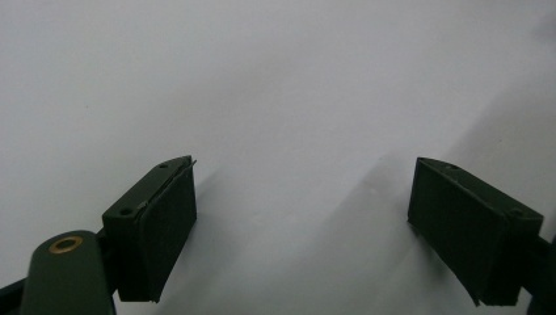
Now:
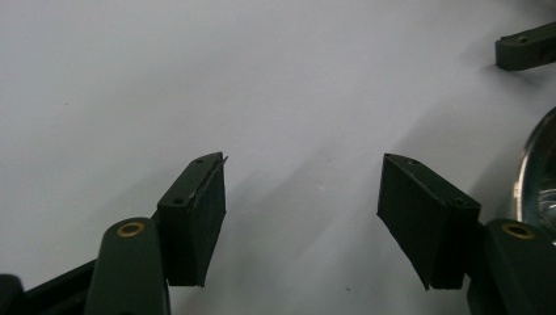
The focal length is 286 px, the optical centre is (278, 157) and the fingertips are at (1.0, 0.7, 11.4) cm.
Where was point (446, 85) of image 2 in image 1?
[518, 67]
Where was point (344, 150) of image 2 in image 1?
[396, 146]
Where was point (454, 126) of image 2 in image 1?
[534, 114]
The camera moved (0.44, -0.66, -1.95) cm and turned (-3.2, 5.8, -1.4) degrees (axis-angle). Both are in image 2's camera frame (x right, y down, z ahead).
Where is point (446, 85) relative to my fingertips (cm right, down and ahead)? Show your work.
In image 1: (518, 67)
Lens distortion: small
With the camera's turn undone = (518, 67) rotated by (3.2, -5.8, 1.4) degrees = (478, 62)
Shift in x = 478 - 446 = 32 px
Pixels from centre = 478 - 278 = 200 px
Depth = (focal length × move right - pixels from centre × move ahead) / shift = (286 × 0.44 - 200 × (-1.95)) / 32 = (125.84 - (-390)) / 32 = 515.84 / 32 = 16.1 cm
Right of the camera ≈ 9.6 cm
Down from the camera ≈ -4.1 cm
From the fingertips = (right, down, depth) - fingertips = (9.6, -4.1, 16.1) - (1.0, 0.7, 11.4) = (8.6, -4.8, 4.7) cm
Between the fingers? no
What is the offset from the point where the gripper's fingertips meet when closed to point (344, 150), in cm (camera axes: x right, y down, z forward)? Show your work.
In image 1: (396, 146)
Lens distortion: small
With the camera's turn undone = (396, 146) rotated by (3.2, -5.8, 1.4) degrees = (364, 133)
Shift in x = 364 - 344 = 20 px
Pixels from centre = 364 - 278 = 86 px
Depth = (focal length × move right - pixels from centre × move ahead) / shift = (286 × 0.44 - 86 × (-1.95)) / 20 = (125.84 - (-167.7)) / 20 = 293.54 / 20 = 14.7 cm
Right of the camera = (x - centre x) × depth / focal length = (344 - 278) × 14.7 / 286 = 3.4 cm
Down from the camera = (y - centre y) × depth / focal length = (150 - 157) × 14.7 / 286 = -0.4 cm
From the fingertips = (right, down, depth) - fingertips = (3.4, -0.4, 14.7) - (1.0, 0.7, 11.4) = (2.4, -1.1, 3.3) cm
Between the fingers? no
